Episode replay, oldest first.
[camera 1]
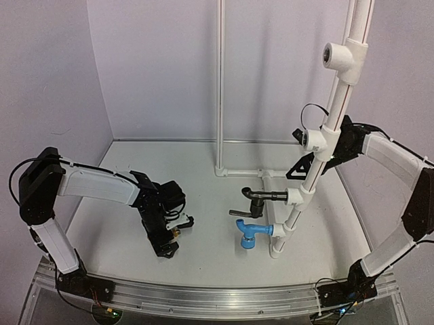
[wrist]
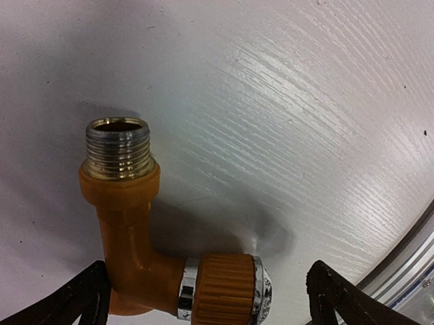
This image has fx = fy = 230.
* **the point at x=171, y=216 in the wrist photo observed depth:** 99 mm
